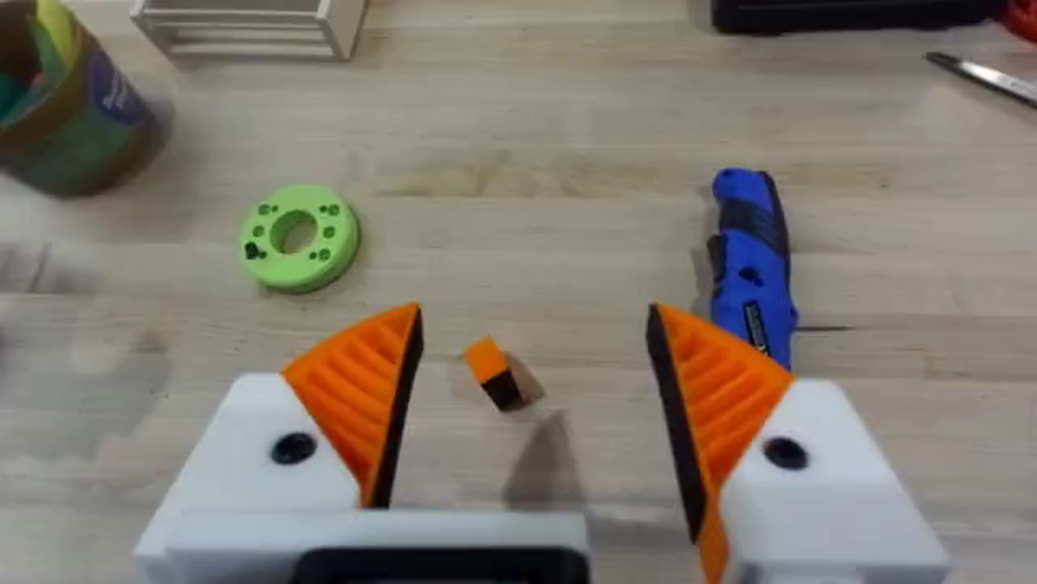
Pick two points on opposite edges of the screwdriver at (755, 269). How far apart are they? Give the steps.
True span ~ 5.0 cm
Edge pixels: (712, 269), (789, 269)
Span in pixels = 789 - 712 = 77 px
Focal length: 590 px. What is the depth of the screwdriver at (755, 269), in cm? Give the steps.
Distance from the camera = focal length * true span / span in pixels = 590 * 5.0 / 77 = 38.3 cm
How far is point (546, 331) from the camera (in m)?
0.43
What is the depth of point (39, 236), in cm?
50.2
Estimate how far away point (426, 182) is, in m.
0.49
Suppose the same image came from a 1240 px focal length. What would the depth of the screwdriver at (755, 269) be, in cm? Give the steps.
Distance from the camera = focal length * true span / span in pixels = 1240 * 5.0 / 77 = 80.5 cm
